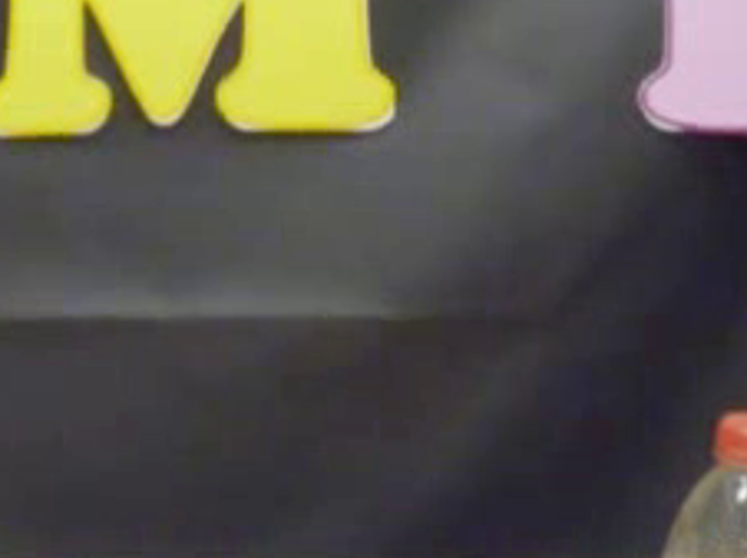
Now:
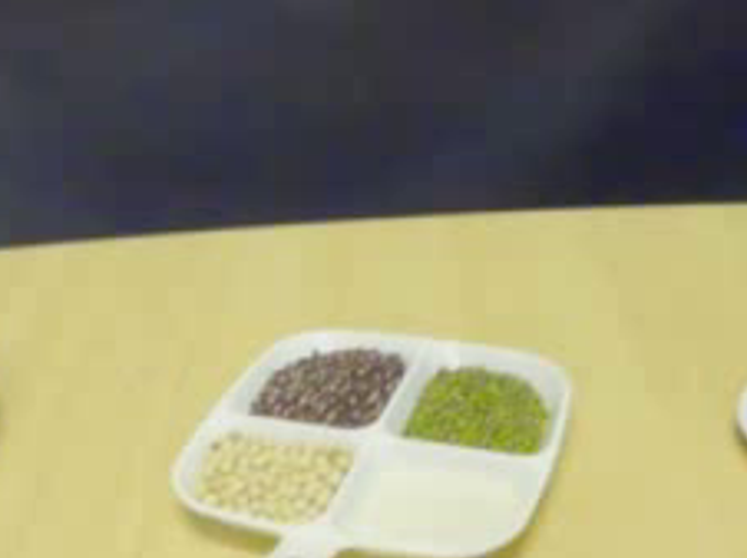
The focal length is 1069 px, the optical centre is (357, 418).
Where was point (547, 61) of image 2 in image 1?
[413, 426]
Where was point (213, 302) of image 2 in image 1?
out of view
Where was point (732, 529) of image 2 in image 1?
out of view
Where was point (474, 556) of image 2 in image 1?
out of view
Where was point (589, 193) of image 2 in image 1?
[444, 546]
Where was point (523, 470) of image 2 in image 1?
out of view
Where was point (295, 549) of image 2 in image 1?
out of view
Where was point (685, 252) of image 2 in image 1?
out of view
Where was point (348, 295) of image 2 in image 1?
out of view
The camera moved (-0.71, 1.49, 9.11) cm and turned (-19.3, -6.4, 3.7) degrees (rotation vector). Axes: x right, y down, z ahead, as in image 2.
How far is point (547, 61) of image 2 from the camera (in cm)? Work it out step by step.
Same point in image 1: (413, 426)
Lens distortion: too large to triangulate
Depth ~ 79.2 cm
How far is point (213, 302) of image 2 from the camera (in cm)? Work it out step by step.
Same point in image 1: out of view, so can't triangulate
Depth ~ 63.2 cm
